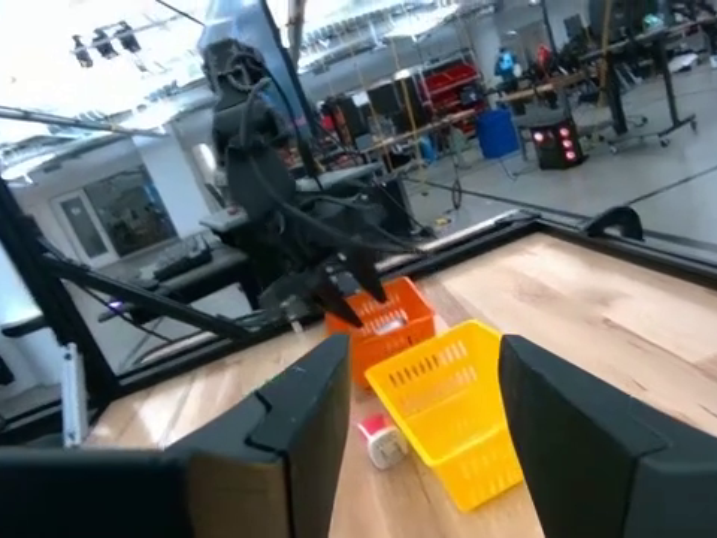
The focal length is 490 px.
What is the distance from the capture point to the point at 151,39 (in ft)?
13.32

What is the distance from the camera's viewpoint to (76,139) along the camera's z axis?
13.341 feet

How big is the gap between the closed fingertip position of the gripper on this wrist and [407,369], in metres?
0.33

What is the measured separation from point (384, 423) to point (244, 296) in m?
0.94

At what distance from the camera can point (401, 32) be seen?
13.757 feet

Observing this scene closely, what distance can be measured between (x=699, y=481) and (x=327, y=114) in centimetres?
433.1

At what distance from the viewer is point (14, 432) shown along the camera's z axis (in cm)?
75.1

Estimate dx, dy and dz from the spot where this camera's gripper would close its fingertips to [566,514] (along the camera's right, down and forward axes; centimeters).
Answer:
(1.7, 1.9, -3.5)

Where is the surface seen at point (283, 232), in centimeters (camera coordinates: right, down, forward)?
(-7.4, -3.6, 49.0)

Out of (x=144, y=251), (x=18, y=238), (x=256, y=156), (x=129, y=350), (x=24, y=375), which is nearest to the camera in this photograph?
(x=256, y=156)

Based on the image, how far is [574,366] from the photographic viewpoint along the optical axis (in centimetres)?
8.6

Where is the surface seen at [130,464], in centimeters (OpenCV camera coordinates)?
(-1.7, 1.4, 3.6)

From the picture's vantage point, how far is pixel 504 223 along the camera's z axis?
0.83m

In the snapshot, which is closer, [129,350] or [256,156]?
[256,156]

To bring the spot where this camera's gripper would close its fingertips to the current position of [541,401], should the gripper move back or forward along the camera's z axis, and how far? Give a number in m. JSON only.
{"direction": "back", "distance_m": 0.026}

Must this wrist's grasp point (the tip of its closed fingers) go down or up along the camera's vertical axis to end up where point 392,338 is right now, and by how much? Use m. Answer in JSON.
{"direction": "down", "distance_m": 0.050}

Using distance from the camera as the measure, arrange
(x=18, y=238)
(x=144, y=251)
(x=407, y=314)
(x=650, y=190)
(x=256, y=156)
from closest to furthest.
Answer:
(x=256, y=156) → (x=407, y=314) → (x=18, y=238) → (x=650, y=190) → (x=144, y=251)

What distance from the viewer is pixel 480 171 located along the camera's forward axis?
16.162 feet

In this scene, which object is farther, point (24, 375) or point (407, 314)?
point (24, 375)

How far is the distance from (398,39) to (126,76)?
7.520ft

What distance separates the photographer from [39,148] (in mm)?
4032

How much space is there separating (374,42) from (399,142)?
2.830ft

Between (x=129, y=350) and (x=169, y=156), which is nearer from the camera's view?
(x=129, y=350)

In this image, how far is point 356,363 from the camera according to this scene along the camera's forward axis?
1.623 feet

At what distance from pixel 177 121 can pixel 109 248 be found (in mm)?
1222

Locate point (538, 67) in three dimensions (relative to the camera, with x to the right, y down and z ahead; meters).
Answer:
(1.631, -1.817, 4.331)

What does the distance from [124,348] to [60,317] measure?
19.1cm
